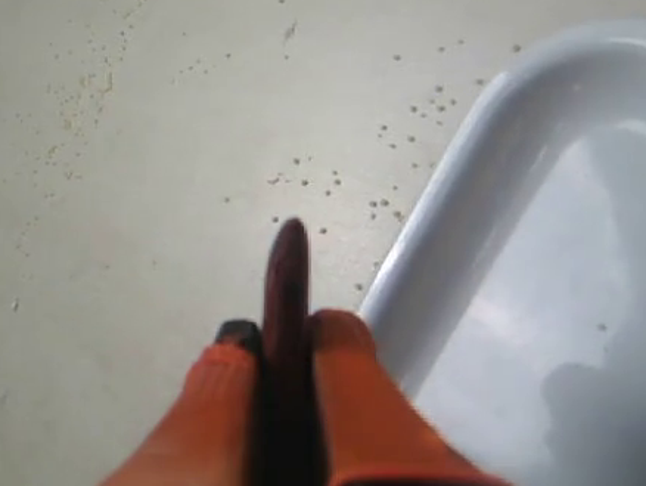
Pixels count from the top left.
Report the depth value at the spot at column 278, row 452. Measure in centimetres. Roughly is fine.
9

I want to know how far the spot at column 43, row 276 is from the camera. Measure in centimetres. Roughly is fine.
31

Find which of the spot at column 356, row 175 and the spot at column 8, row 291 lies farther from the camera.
spot at column 8, row 291

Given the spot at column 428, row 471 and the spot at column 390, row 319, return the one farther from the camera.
spot at column 390, row 319

